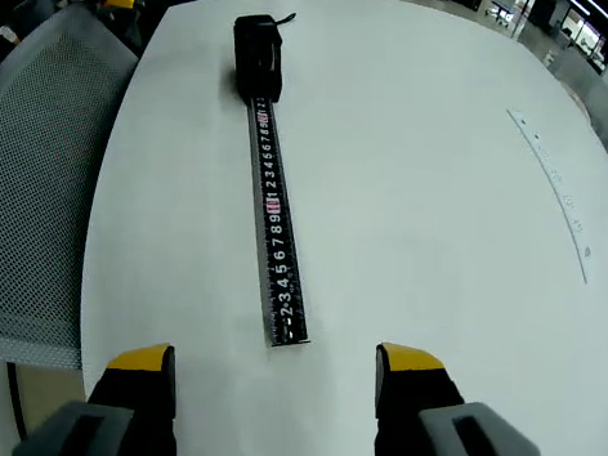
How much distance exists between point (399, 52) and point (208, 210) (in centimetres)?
37.7

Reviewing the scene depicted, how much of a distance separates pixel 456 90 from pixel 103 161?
0.470m

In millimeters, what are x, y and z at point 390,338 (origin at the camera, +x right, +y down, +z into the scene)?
(66, 81, 183)

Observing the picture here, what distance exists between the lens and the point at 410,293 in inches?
7.81

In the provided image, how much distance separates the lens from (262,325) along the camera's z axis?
0.180m

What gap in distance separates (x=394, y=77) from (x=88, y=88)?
0.407 m

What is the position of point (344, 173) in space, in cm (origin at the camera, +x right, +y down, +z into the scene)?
(3.6, -4.8, 23.7)

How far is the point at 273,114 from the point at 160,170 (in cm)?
12.2

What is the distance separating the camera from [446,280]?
20.5 centimetres

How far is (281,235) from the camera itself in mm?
196

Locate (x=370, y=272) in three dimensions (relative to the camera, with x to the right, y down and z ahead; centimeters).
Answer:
(5.1, 3.4, 20.3)

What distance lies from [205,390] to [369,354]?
0.387 ft

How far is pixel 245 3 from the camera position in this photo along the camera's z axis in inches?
15.82

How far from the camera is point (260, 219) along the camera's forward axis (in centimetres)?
20.3

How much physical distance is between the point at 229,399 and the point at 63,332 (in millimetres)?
153

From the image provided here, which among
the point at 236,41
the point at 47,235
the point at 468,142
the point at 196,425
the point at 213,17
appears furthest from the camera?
the point at 213,17

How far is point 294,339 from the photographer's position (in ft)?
0.541

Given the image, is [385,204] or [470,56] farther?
[470,56]

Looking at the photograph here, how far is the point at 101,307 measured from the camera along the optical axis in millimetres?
169

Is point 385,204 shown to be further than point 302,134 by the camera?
No

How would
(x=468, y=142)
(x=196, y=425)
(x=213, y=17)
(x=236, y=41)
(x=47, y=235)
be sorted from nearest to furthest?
(x=196, y=425) < (x=47, y=235) < (x=236, y=41) < (x=468, y=142) < (x=213, y=17)

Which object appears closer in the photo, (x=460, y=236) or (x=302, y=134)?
(x=460, y=236)

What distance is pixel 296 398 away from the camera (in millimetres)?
161
